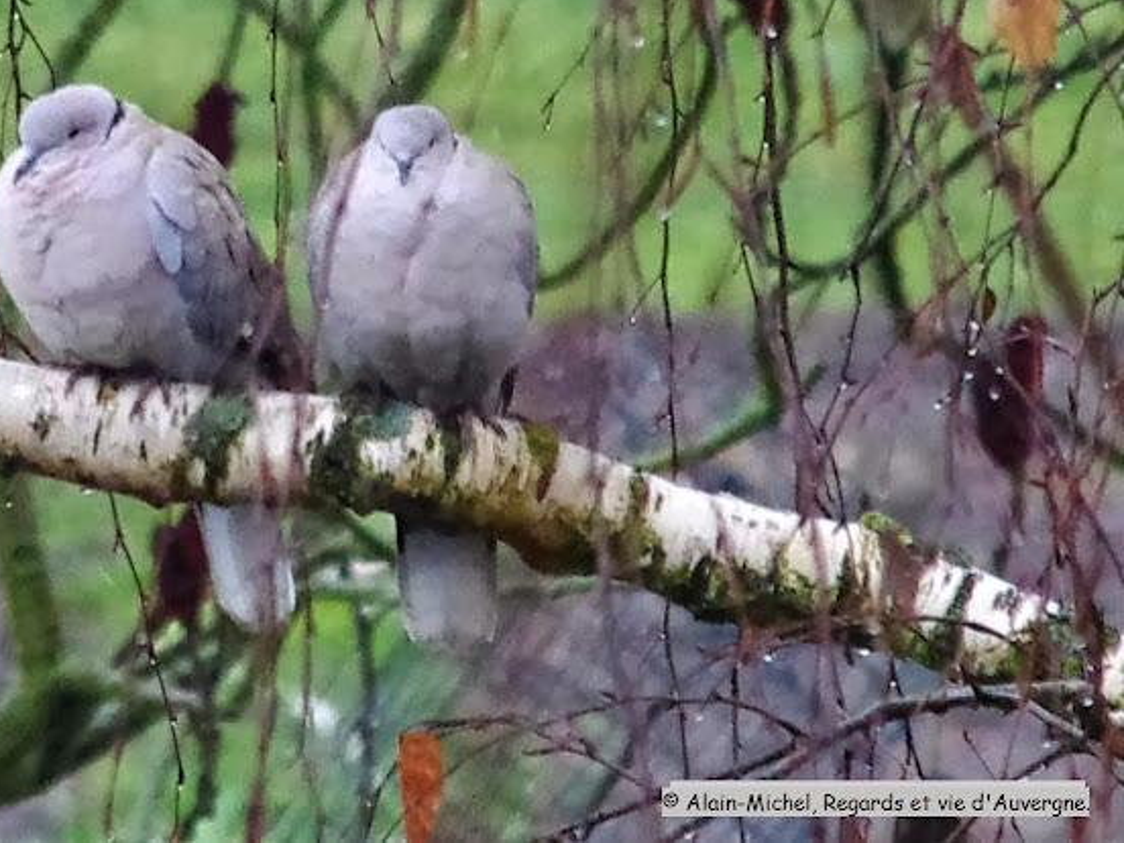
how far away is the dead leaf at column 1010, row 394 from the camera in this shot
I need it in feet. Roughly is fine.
4 ft
